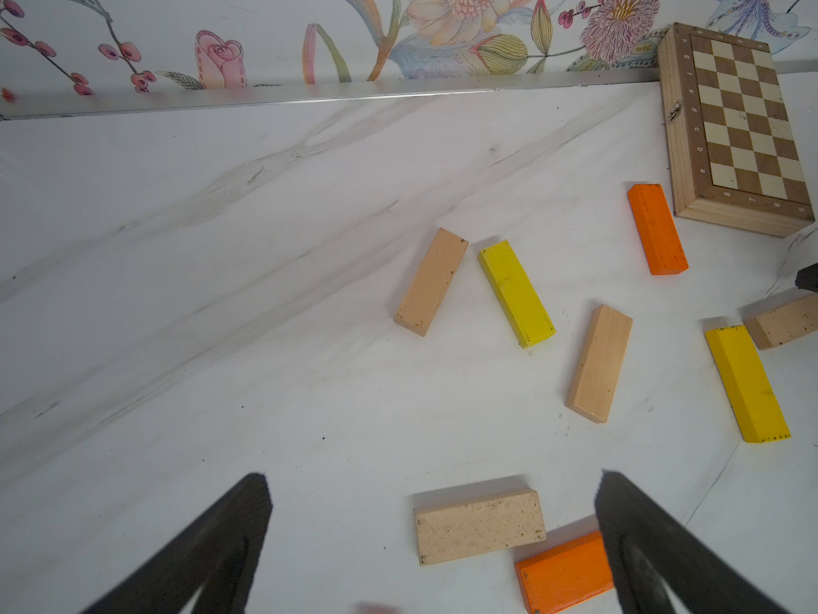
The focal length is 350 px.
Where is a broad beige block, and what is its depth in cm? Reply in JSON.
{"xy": [492, 523], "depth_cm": 23.6}
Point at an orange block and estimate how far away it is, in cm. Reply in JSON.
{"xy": [649, 205], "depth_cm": 33.8}
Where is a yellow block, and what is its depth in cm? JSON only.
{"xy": [731, 344], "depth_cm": 29.6}
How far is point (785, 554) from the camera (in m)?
0.258
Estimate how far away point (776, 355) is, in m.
0.313
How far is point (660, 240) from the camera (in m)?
0.326
